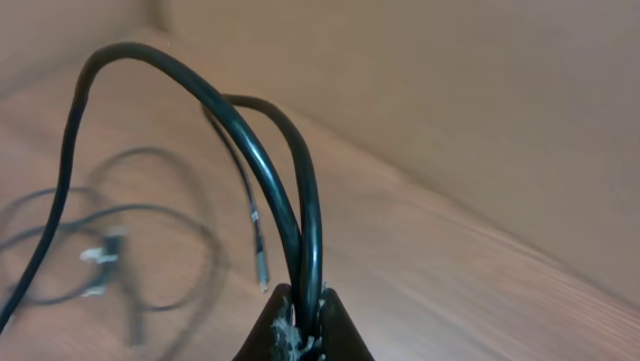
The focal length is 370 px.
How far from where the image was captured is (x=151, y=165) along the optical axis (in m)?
0.464

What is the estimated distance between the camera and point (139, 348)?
0.344 meters

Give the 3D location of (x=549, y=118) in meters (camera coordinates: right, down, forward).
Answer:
(0.241, -0.065, 0.383)

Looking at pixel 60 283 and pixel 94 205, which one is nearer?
pixel 60 283

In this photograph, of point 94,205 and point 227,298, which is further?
point 94,205

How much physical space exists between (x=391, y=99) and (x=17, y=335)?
467mm

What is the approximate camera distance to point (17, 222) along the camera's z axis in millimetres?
390

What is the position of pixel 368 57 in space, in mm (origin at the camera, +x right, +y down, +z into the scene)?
(60, -150, 445)

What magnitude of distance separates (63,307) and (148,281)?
3.13 inches

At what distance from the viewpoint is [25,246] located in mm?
377

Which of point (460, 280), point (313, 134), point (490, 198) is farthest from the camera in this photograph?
point (313, 134)

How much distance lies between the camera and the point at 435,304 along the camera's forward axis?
428mm

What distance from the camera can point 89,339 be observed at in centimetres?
34.1

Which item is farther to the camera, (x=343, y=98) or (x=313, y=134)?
(x=313, y=134)

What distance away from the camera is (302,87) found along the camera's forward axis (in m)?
0.532

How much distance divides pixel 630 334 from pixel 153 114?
0.686 m

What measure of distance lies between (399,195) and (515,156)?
15.3 cm

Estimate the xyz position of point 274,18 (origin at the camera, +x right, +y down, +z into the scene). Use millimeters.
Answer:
(-60, -215, 481)

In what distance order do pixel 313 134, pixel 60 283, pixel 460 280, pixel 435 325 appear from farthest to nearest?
1. pixel 313 134
2. pixel 460 280
3. pixel 435 325
4. pixel 60 283

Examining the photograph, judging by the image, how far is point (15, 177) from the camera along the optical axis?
420 millimetres

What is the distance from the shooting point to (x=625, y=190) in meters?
0.390

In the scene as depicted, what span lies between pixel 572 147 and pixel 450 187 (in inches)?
6.07

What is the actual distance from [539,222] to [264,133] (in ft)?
1.242
